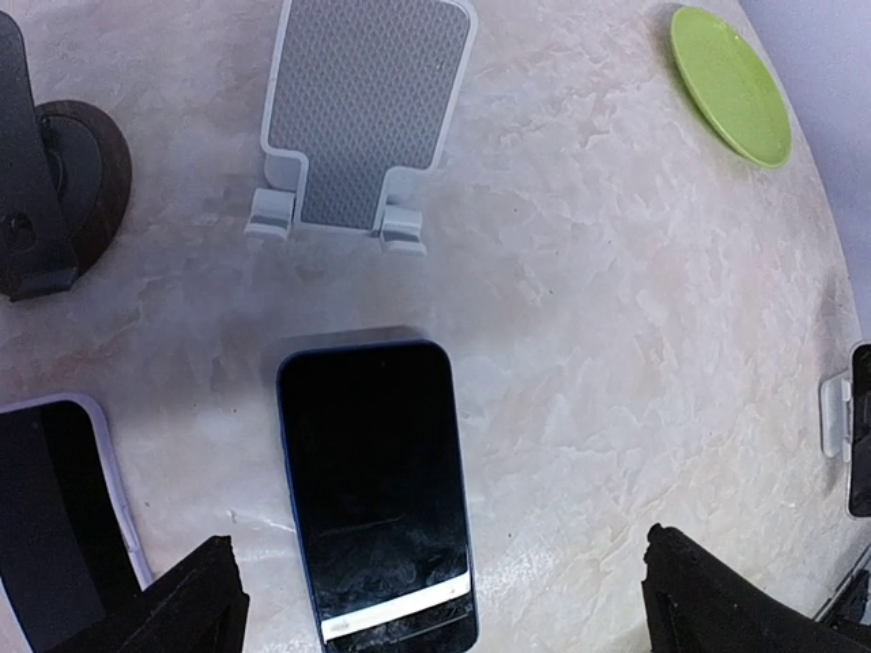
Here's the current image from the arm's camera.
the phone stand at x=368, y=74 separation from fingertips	147 millimetres.
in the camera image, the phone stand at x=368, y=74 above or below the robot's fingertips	Above.
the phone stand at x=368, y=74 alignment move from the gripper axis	24 millimetres to the left, 99 millimetres up.
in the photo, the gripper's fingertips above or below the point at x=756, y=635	Above.
